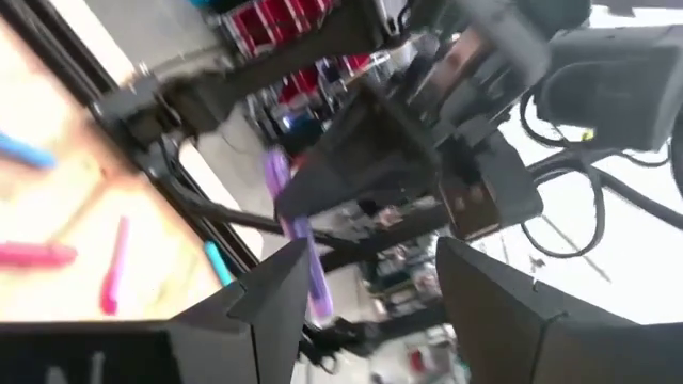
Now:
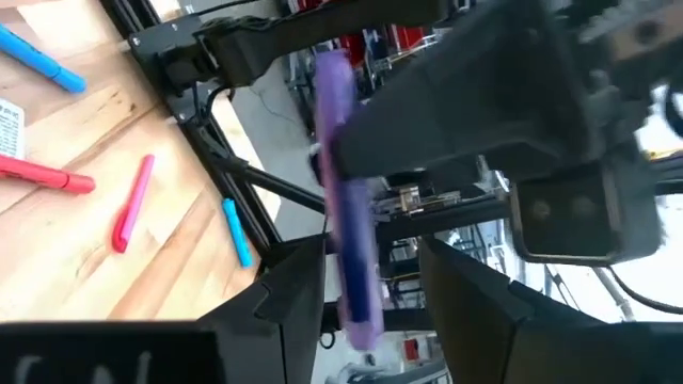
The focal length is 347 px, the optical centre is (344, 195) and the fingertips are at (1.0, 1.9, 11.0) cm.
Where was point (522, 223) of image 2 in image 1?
[453, 216]
